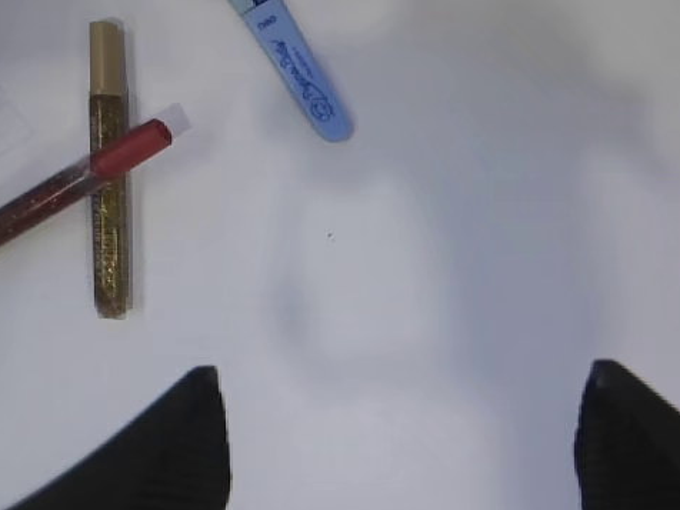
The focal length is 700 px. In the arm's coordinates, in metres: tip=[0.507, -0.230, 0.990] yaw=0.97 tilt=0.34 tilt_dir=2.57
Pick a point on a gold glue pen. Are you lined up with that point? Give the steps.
Gold glue pen: pixel (110, 209)
Going straight down, the gripper lands at: (396, 252)
Gap right in the image ≈ -0.125 m
Gap up in the image ≈ 0.021 m
Image right, in the arm's axes = (cos(yaw), sin(yaw)) = (cos(0.97), sin(0.97)) = (0.565, 0.825)
Image up, in the arm's axes = (-sin(yaw), cos(yaw)) = (-0.825, 0.565)
Move = gap right × image right + gap up × image up = -0.125 × (0.565, 0.825) + 0.021 × (-0.825, 0.565) = (-0.088, -0.091) m
New position = tip + move = (0.507, -0.230) + (-0.088, -0.091) = (0.419, -0.321) m
Length of the move = √((-0.088)² + (-0.091)²) = 0.127 m
Lined up (within 0.02 m)? 0.127 ≥ 0.02, so no
